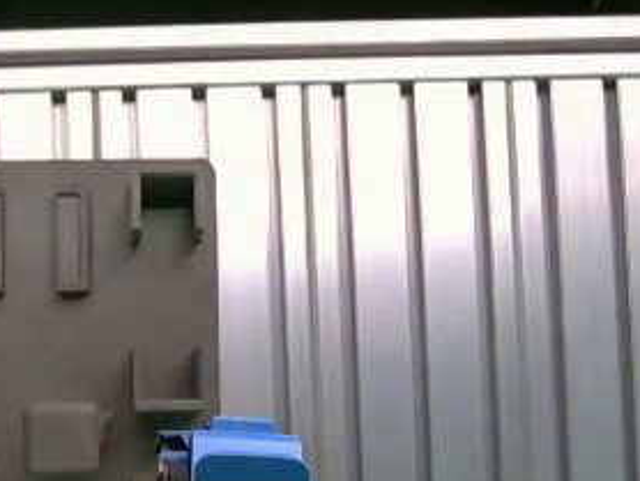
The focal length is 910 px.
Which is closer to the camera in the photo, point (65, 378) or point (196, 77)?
point (65, 378)

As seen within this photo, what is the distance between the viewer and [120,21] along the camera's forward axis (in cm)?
136.1

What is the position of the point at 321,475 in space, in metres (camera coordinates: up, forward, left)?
(-0.131, 0.505, -0.001)

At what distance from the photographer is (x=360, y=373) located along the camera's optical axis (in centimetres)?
51.9

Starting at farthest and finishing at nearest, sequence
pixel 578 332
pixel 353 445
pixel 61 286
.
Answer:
pixel 578 332 > pixel 353 445 > pixel 61 286

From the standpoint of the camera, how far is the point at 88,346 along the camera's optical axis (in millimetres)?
485

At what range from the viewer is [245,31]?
21.25 inches

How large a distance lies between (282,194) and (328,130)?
4.6cm

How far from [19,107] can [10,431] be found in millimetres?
183

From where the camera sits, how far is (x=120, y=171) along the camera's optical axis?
50.5 centimetres

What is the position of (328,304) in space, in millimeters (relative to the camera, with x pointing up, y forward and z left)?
(-37, 523, -4)

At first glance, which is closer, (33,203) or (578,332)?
(33,203)

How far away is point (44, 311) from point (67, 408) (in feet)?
0.48

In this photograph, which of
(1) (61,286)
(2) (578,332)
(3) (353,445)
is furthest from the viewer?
(2) (578,332)

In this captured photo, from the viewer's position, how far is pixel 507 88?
1.855ft

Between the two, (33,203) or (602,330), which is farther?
(602,330)

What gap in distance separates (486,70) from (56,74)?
0.808 feet

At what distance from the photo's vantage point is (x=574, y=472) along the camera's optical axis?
53.3cm

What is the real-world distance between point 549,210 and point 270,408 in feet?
0.65

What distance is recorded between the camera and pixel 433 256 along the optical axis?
1.768 ft

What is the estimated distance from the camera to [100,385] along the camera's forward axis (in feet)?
1.58

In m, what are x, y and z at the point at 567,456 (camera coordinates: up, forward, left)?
(-0.124, 0.533, -0.140)

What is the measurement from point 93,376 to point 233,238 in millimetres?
111
